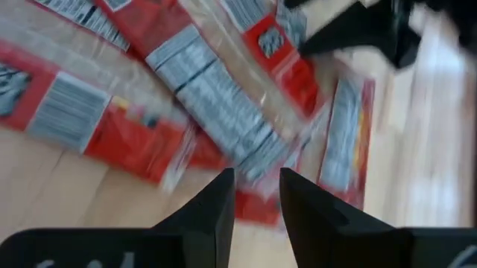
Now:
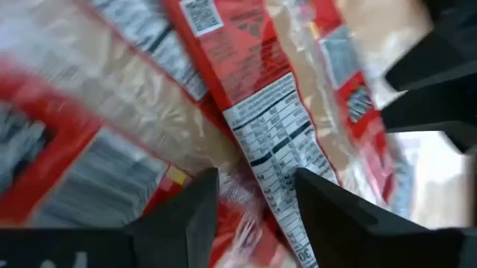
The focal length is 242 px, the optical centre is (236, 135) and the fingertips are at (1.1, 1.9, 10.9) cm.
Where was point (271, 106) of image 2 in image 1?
[181, 49]
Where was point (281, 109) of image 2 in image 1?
[190, 51]
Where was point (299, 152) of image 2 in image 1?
[212, 81]
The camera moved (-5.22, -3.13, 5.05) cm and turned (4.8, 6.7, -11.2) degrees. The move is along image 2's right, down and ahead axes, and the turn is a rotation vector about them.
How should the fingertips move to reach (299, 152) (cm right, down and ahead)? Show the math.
In image 1: (212, 81)
Lens distortion: small
Without the rotation = (212, 81) rotated by (-4.8, -6.7, 11.2) degrees = (193, 95)
Parallax in x = 193 - 299 = -106 px
Pixels from centre = 193 - 236 = -43 px
Depth = (focal length * move right - pixels from centre * move ahead) / parallax = (242 * (-5.22) - (-43) * 5.05) / (-106) = (-1263.24 - (-217.15)) / (-106) = -1046.09 / (-106) = 9.9 cm
Right of the camera = (x - centre x) * depth / focal length = (299 - 236) * 9.9 / 242 = 2.6 cm
Down from the camera = (y - centre y) * depth / focal length = (152 - 135) * 9.9 / 242 = 0.7 cm
Offset = (right, down, depth) - fingertips = (2.6, 0.7, 9.9) - (1.1, 1.9, 10.9) = (1.5, -1.2, -1.0) cm
Between the fingers? maybe
